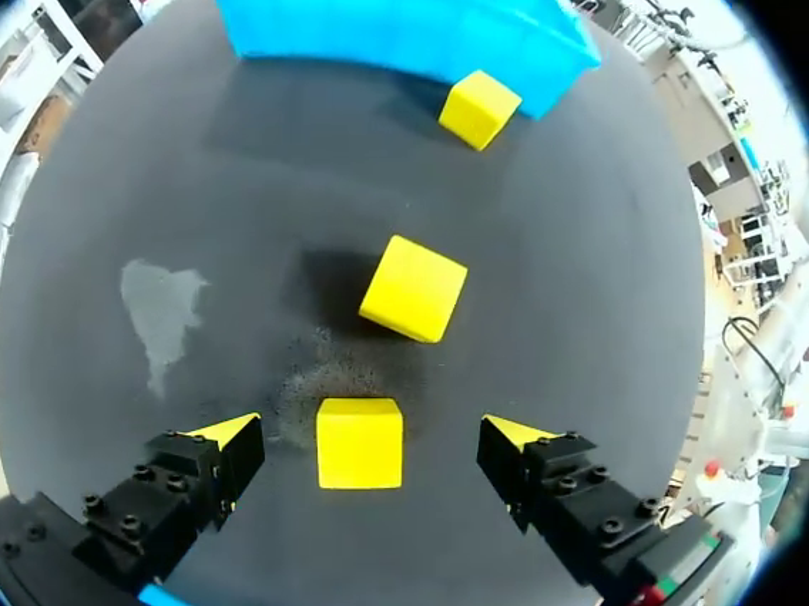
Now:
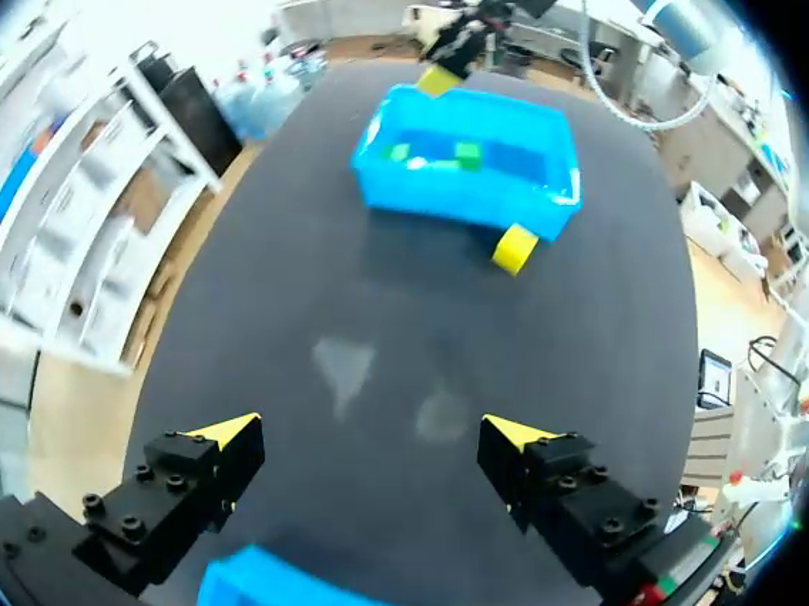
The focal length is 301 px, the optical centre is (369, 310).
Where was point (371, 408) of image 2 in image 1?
[198, 391]
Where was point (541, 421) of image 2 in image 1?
[517, 420]
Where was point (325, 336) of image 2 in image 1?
[134, 259]
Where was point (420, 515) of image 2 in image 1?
[308, 563]
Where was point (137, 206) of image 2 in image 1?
[44, 138]
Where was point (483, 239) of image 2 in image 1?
[423, 94]
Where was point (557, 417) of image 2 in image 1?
[543, 411]
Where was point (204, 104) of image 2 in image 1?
[126, 22]
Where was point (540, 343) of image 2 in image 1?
[521, 275]
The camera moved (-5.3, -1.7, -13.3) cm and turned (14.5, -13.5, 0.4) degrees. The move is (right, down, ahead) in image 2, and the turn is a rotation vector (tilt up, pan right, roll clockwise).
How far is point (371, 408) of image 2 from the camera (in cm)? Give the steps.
Same point in image 1: (198, 391)
Lens distortion: too large to triangulate
Depth by eye ≈ 25.9 cm
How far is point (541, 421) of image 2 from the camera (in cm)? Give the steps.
Same point in image 1: (517, 420)
Lens distortion: too large to triangulate
Depth by eye ≈ 22.7 cm
